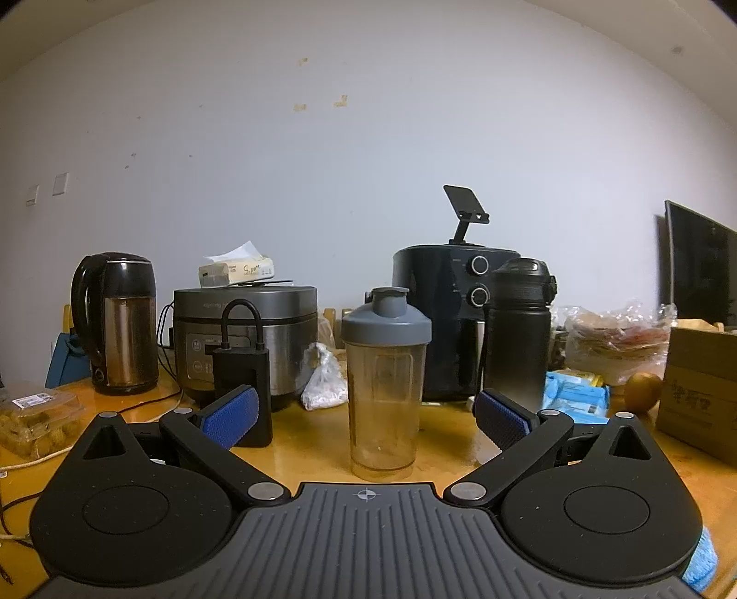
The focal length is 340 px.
Of the surface at (558,154) and the surface at (129,360), the camera is closer to the surface at (129,360).
Of the surface at (347,153) and the surface at (455,326), the camera is closer to the surface at (455,326).
Of the surface at (305,261) and the surface at (432,276), the camera is closer to the surface at (432,276).
Straight-line distance, the surface at (455,326) to the surface at (347,153): 0.684 metres.
Looking through the camera, the surface at (209,249) is about 0.981 metres away.
As the crow flies, the surface at (129,360) to the surface at (432,276) is 0.590 metres.
Measured point to point, the surface at (558,154) and the surface at (209,249) are 1.257 metres apart.
